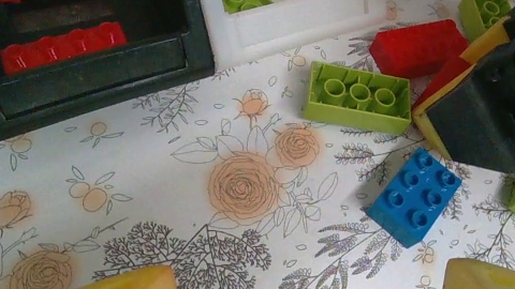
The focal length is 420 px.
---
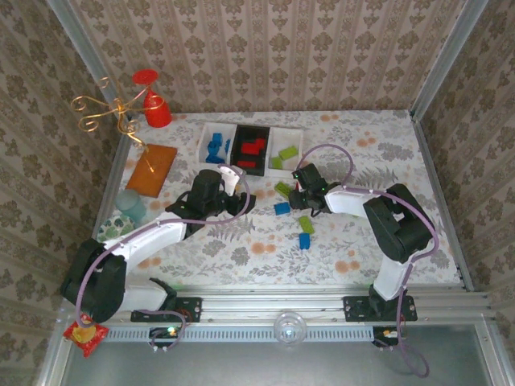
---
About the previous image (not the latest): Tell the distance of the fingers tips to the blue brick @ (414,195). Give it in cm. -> Around 15.0 cm
